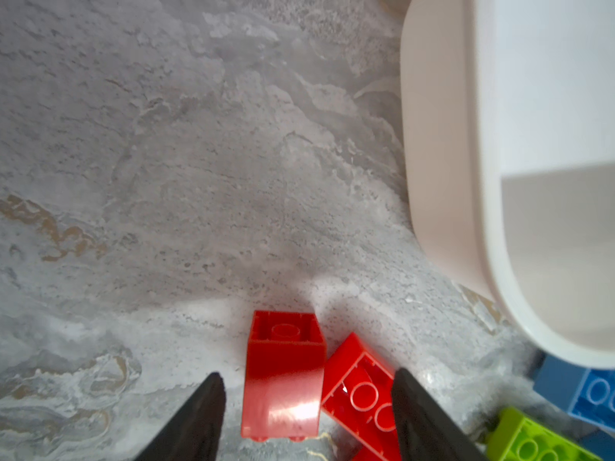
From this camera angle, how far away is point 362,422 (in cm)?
11.9

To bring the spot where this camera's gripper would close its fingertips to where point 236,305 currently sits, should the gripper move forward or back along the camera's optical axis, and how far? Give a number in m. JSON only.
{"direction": "forward", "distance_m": 0.036}

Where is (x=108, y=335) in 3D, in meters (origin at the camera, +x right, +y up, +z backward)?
(-0.095, -0.047, -0.122)

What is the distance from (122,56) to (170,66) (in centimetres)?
2.0

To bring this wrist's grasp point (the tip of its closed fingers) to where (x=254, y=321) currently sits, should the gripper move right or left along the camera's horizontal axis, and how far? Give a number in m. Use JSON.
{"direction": "left", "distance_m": 0.023}

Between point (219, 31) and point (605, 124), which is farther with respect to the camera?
point (605, 124)

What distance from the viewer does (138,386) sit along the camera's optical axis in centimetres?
12.5

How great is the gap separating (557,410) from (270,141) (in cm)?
22.9

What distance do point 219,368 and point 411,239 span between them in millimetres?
117

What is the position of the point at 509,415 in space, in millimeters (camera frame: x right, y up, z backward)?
(115, -99, -144)

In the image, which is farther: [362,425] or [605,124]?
[605,124]

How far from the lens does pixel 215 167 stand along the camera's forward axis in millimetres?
122

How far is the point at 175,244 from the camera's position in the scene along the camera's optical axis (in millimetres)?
123

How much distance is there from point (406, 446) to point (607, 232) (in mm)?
167

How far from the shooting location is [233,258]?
12.6 cm

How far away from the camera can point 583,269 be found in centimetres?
13.4

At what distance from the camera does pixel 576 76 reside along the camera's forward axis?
138 millimetres

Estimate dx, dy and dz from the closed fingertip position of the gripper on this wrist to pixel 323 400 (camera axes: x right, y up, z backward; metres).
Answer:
(0.008, -0.017, -0.020)

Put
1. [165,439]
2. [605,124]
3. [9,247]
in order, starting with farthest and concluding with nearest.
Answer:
[605,124] > [9,247] > [165,439]

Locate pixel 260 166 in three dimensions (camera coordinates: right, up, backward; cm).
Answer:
(-2.2, 2.8, -12.5)

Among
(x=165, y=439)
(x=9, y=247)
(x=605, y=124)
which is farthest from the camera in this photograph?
(x=605, y=124)

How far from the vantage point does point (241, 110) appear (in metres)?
0.122

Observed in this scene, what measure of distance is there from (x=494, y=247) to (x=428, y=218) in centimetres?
4.1

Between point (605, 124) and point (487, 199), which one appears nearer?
point (487, 199)

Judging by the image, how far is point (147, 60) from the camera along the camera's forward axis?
0.116 metres

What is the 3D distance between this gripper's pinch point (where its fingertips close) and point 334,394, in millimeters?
34

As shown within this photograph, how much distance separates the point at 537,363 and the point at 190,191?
8.56 inches
